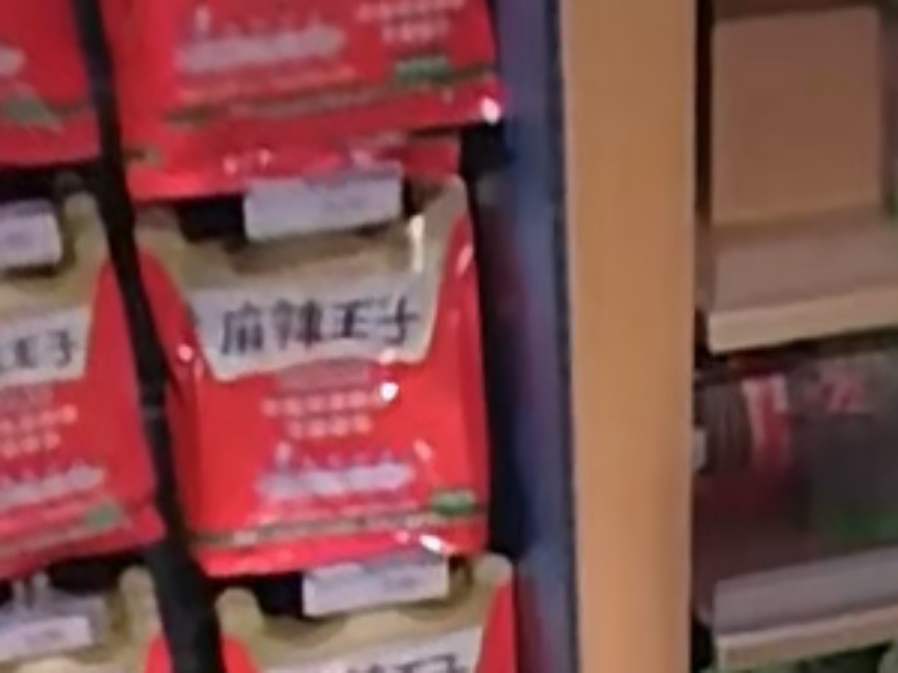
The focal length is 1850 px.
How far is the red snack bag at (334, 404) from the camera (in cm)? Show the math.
Endpoints: (413, 178), (454, 554)
Physical span ≈ 29.8 cm
Span in pixels = sqrt((454 - 413)^2 + (554 - 178)^2) = 378 px
Depth = focal length * physical span / span in pixels = 1850 * 29.8 / 378 = 145.8 cm
